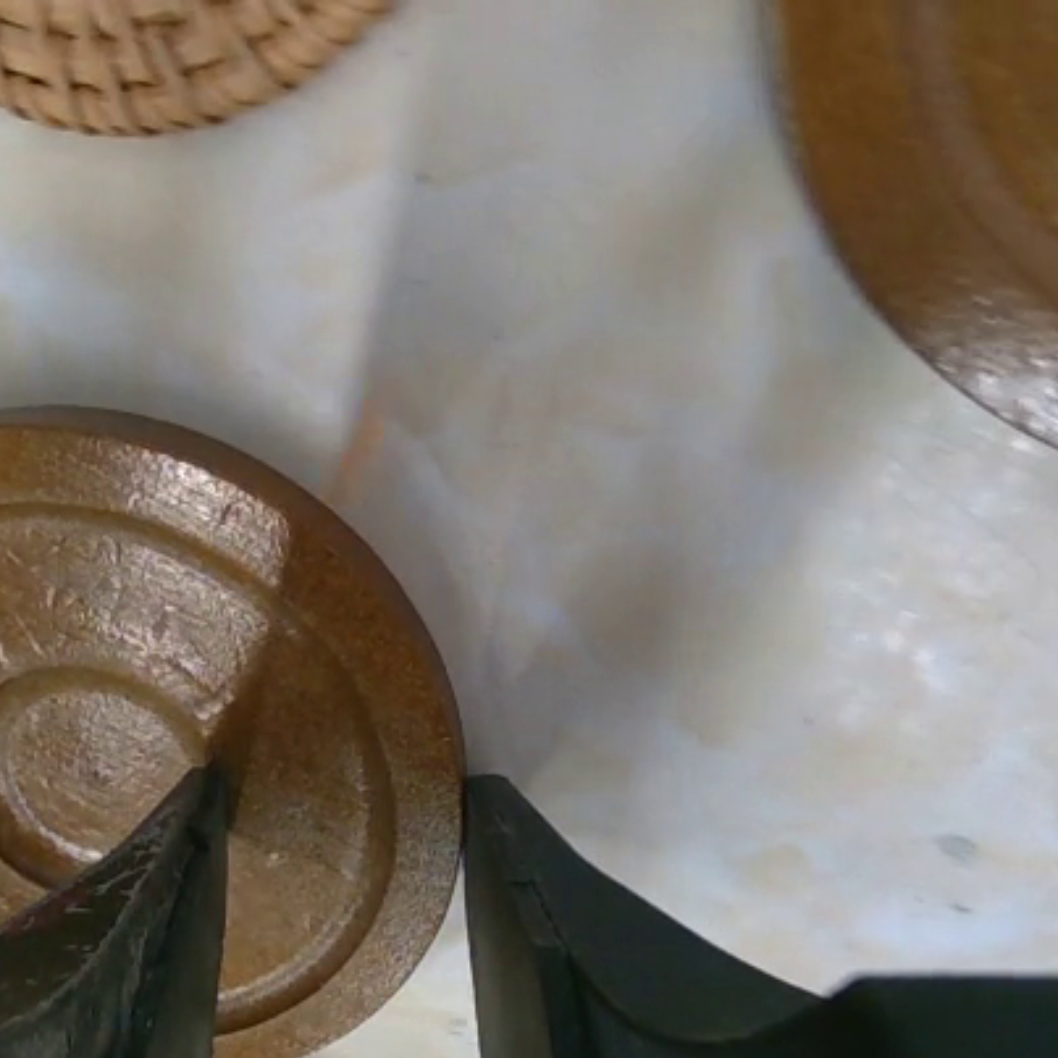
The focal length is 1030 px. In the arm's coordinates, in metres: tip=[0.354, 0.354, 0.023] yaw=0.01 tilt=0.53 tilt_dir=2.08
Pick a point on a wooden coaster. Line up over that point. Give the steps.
Wooden coaster: pixel (19, 618)
Where the gripper would land: (357, 778)
Gap right in the picture ≈ -0.044 m
Gap up in the picture ≈ 0.025 m
Picture right, in the arm's axes = (cos(yaw), sin(yaw)) = (cos(0.01), sin(0.01)) = (1.000, 0.010)
Picture up, in the arm's axes = (-sin(yaw), cos(yaw)) = (-0.010, 1.000)
Move = gap right · picture right + gap up · picture up = -0.044 · (1.000, 0.010) + 0.025 · (-0.010, 1.000) = (-0.044, 0.025) m
Target = tip + move = (0.354, 0.354) + (-0.044, 0.025) = (0.310, 0.379) m
Distance to move = √((-0.044)² + 0.025²) = 0.051 m
Already lined up (within 0.02 m)? 0.051 ≥ 0.02, so no
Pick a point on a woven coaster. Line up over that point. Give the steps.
Woven coaster: pixel (106, 66)
Where the gripper would land: (357, 778)
Gap right in the picture ≈ -0.028 m
Gap up in the picture ≈ 0.091 m
Picture right, in the arm's axes = (cos(yaw), sin(yaw)) = (cos(0.01), sin(0.01)) = (1.000, 0.010)
Picture up, in the arm's axes = (-sin(yaw), cos(yaw)) = (-0.010, 1.000)
Move = gap right · picture right + gap up · picture up = -0.028 · (1.000, 0.010) + 0.091 · (-0.010, 1.000) = (-0.029, 0.091) m
Target = tip + move = (0.354, 0.354) + (-0.029, 0.091) = (0.325, 0.445) m
Distance to move = √((-0.029)² + 0.091²) = 0.096 m
Already lined up (within 0.02 m)? 0.096 ≥ 0.02, so no
